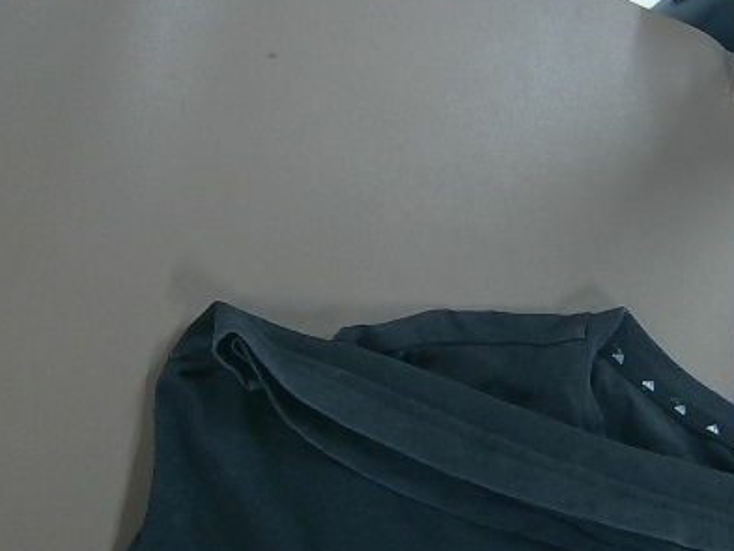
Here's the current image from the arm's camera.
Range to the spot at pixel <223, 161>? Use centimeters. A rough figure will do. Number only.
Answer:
37
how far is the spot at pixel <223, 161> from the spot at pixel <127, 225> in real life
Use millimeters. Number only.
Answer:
48
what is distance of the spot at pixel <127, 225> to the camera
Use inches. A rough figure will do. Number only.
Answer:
14
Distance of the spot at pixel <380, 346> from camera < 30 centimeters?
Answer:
no
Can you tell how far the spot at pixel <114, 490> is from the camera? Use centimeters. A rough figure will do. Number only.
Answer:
33
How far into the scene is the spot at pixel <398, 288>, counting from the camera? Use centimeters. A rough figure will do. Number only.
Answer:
38
